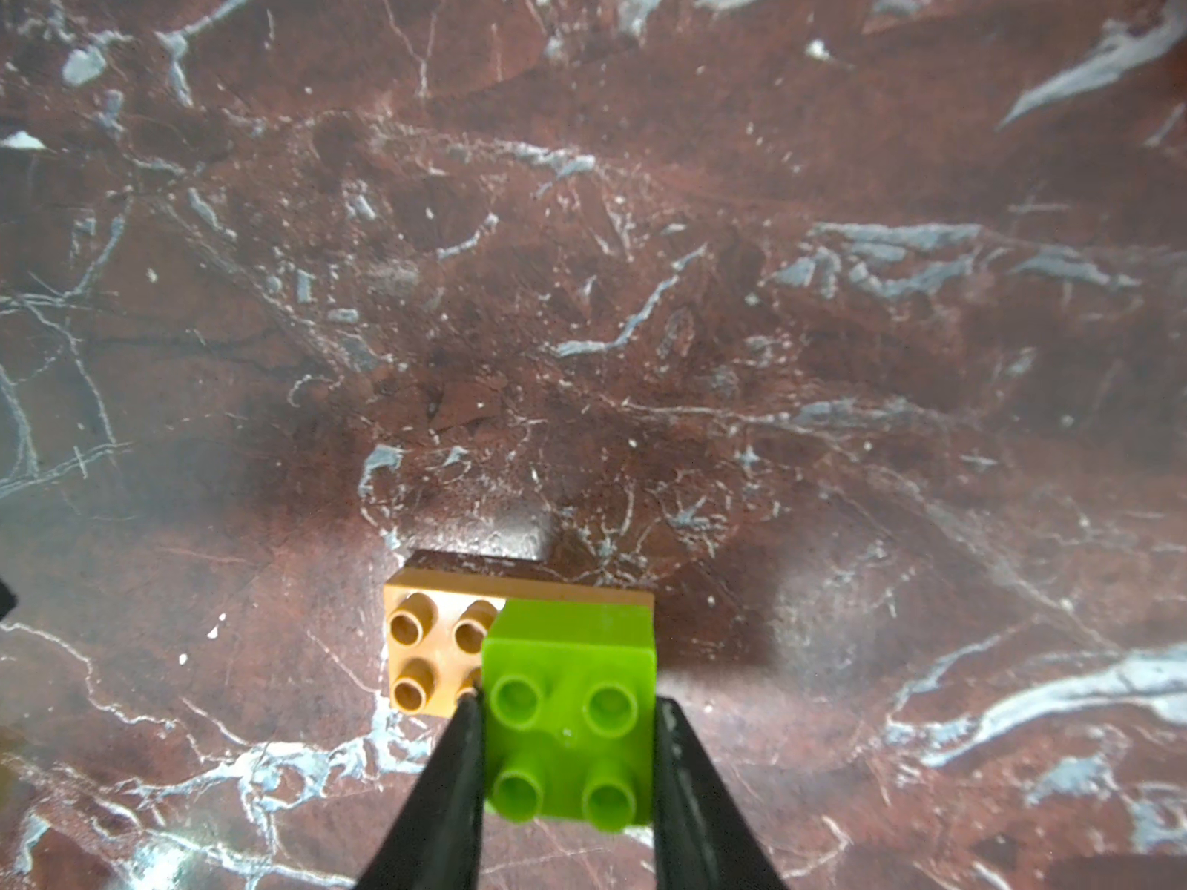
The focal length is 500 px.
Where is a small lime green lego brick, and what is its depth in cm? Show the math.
Location: (570, 656)
Opposite edges: (486, 713), (653, 719)
Apparent size = sqrt((653 - 486)^2 + (719 - 713)^2) = 167 px
Real size: about 2.9 cm
Depth = focal length * real size / apparent size = 500 * 2.9 / 167 = 8.7 cm
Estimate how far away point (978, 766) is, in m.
0.109
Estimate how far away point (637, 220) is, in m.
0.104
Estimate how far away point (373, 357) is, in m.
0.121
